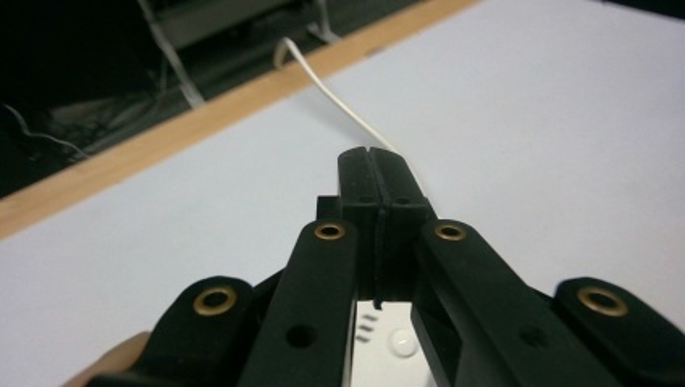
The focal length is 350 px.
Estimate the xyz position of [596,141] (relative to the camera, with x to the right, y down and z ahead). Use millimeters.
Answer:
(222, -45, 300)

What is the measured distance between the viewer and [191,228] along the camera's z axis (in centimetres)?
30.1

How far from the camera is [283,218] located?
294mm

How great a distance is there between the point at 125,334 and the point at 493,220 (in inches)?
11.00

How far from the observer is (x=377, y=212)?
3.23 inches

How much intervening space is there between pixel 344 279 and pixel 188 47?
1.990 metres

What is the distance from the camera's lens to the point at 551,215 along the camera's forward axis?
259 millimetres

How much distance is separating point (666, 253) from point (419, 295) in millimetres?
243

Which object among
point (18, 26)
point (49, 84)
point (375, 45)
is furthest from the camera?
point (49, 84)

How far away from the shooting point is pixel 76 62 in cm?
157.8

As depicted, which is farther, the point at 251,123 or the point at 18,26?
the point at 18,26

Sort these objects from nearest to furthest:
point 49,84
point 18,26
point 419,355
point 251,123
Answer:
1. point 419,355
2. point 251,123
3. point 18,26
4. point 49,84

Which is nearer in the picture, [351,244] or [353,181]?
[351,244]

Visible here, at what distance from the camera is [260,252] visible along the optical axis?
27.4 centimetres

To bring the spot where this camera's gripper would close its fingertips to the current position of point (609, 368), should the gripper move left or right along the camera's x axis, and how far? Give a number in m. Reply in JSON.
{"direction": "right", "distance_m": 0.028}

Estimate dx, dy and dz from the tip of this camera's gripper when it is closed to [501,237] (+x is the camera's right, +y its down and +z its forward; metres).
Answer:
(0.106, 0.026, 0.141)

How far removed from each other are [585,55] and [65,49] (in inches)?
76.47

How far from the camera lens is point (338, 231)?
7.6 cm

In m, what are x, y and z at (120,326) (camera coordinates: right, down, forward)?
(-0.158, 0.096, 0.249)

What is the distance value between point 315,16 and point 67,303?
2.213 metres

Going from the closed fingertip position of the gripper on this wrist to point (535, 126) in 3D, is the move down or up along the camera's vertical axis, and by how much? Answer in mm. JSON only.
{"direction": "up", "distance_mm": 68}

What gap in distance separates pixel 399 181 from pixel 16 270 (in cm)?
36.4

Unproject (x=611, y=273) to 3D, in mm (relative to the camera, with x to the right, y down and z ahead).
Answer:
(175, 52, 225)

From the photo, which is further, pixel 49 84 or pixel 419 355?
pixel 49 84

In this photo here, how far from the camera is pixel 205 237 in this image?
0.957 feet

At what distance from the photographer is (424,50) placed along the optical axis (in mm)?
436

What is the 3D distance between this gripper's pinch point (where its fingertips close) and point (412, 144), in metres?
0.231
